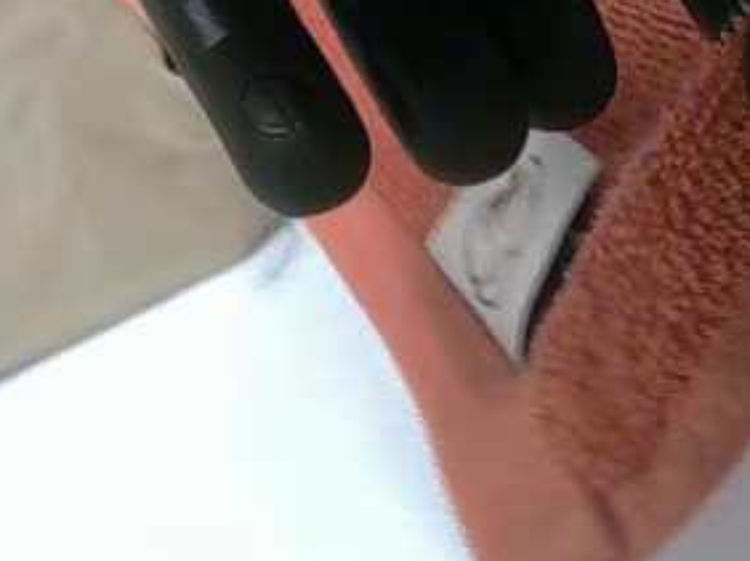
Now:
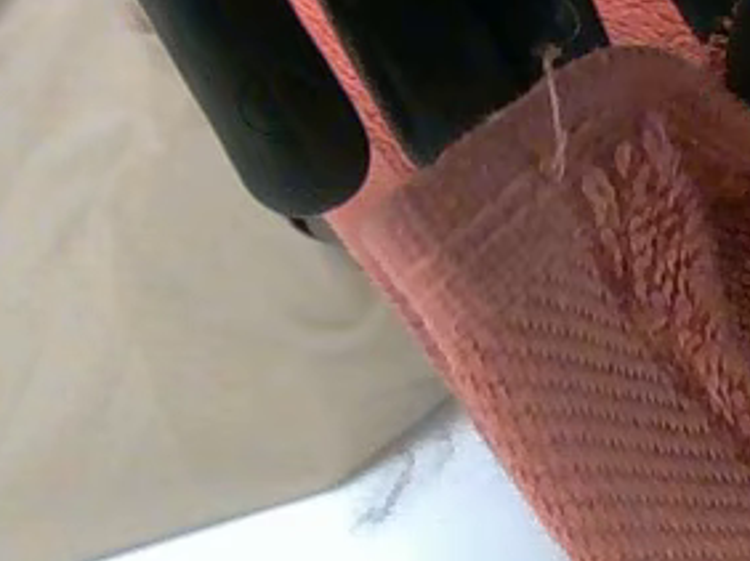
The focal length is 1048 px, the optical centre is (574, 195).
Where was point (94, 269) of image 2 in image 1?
[44, 134]
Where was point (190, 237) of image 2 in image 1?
[116, 102]
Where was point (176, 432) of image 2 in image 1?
[122, 241]
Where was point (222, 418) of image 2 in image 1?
[154, 227]
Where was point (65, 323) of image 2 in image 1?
[26, 175]
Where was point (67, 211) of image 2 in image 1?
[16, 92]
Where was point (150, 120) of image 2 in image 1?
[74, 17]
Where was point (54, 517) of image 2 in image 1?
[36, 315]
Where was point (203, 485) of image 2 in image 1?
[146, 275]
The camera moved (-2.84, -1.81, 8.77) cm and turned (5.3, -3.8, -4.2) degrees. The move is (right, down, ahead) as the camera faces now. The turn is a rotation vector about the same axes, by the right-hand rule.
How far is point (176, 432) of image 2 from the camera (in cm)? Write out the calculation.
Same point in image 1: (122, 241)
Lens distortion: small
Without the rotation = (122, 241) rotated by (-5.3, 3.8, 4.2) degrees = (194, 306)
Disparity in y = 306 - 432 = -126 px
Pixels from centre = 306 - 195 = 111 px
Depth = (focal length × move down - pixels from centre × move ahead) / disparity = (1048 × (-1.81) - 111 × 8.77) / (-126) = (-1896.88 - 973.47) / (-126) = -2870.35 / (-126) = 22.8 cm
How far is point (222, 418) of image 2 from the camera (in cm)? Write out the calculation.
Same point in image 1: (154, 227)
Lens distortion: small
Without the rotation = (154, 227) rotated by (-5.3, 3.8, 4.2) degrees = (226, 295)
Disparity in y = 295 - 418 = -123 px
Pixels from centre = 295 - 195 = 100 px
Depth = (focal length × move down - pixels from centre × move ahead) / disparity = (1048 × (-1.81) - 100 × 8.77) / (-123) = (-1896.88 - 877) / (-123) = -2773.88 / (-123) = 22.6 cm
